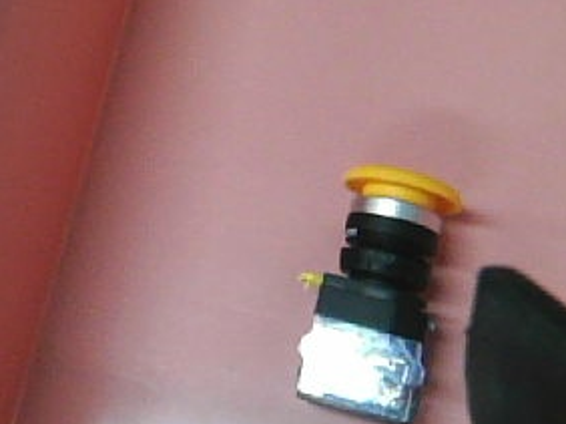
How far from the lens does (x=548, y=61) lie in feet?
1.16

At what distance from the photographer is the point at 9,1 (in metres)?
0.29

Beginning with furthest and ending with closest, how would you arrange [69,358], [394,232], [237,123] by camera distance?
[237,123] > [69,358] > [394,232]

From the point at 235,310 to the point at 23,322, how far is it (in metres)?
0.07

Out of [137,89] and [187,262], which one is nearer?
[187,262]

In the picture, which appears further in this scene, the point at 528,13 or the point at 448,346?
the point at 528,13

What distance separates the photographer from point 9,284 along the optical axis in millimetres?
315

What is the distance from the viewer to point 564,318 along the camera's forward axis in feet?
0.34

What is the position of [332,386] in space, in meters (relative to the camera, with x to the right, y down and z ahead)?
(0.014, 0.051, 0.308)

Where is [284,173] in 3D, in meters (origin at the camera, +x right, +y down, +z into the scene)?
(0.000, -0.013, 0.352)

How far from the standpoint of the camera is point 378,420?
0.32 meters

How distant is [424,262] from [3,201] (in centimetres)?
13.2

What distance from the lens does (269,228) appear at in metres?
0.35

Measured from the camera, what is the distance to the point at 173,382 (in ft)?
1.09

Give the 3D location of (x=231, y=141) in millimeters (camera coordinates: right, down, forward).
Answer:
(-18, -25, 357)

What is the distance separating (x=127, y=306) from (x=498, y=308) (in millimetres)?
246

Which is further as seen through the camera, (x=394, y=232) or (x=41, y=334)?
(x=41, y=334)

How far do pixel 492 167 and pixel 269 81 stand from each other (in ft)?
0.28

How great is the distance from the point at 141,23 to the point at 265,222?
9.5 cm

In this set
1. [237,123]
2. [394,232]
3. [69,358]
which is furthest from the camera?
[237,123]

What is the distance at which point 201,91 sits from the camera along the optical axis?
36.5cm

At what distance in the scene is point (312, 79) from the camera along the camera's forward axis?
36.2 cm

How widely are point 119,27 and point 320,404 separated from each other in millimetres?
160
